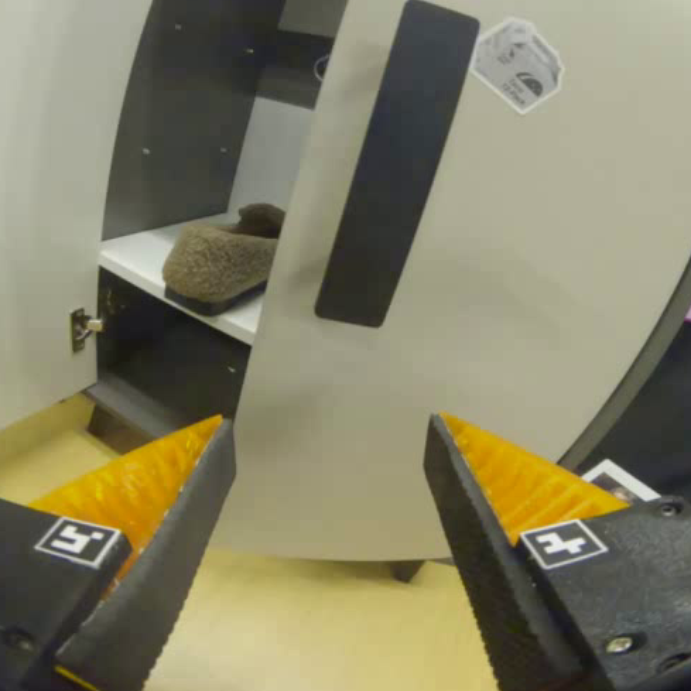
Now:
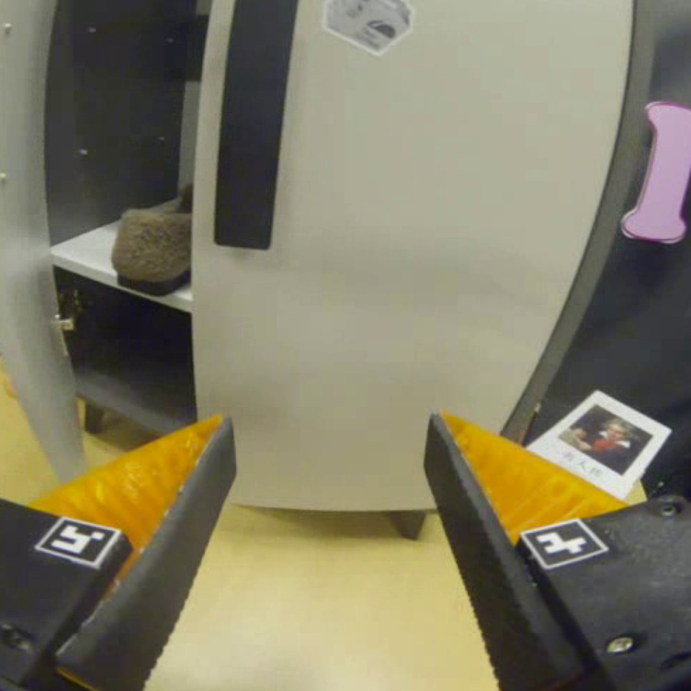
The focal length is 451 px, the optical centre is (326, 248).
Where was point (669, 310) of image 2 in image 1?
[687, 388]
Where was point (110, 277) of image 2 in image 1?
[157, 288]
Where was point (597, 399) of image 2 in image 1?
[605, 467]
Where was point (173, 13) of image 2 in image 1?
[257, 24]
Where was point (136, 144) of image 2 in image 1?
[199, 152]
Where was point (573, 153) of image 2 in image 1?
[668, 239]
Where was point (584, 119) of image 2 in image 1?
[685, 207]
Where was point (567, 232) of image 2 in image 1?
[644, 315]
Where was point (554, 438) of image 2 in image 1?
hidden
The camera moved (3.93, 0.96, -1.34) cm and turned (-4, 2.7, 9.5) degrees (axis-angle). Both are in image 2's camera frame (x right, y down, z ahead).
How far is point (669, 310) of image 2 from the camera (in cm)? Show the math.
Match in image 1: (687, 388)
Lens distortion: too large to triangulate
Depth by eye ≈ 70.8 cm
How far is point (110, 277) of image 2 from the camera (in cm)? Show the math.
Match in image 1: (157, 288)
Lens distortion: too large to triangulate
Depth by eye ≈ 41.7 cm
